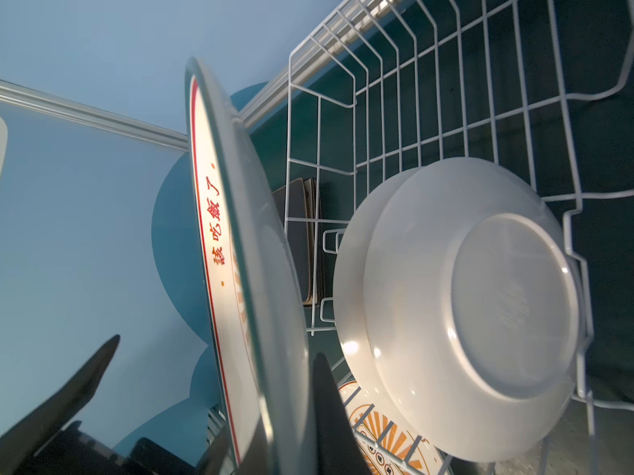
1. How far would I have to move to get from point (491, 217) to point (135, 73) in a straight line? (in millimeters) Return JSON.
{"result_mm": 654}
2. I want to know how far point (339, 281) is from point (438, 199). (in millimeters) Return JSON.
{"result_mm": 86}
3. How far off is point (438, 199) from whoever took this picture? (in millimeters) Return JSON.
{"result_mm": 187}
4. So is point (339, 281) further from the camera than 110 millimeters, would you say? Return JSON.
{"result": true}
5. Estimate, in the real 3D scene, the distance from point (506, 285) to point (59, 353). (in millimeters) Return JSON.
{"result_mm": 850}
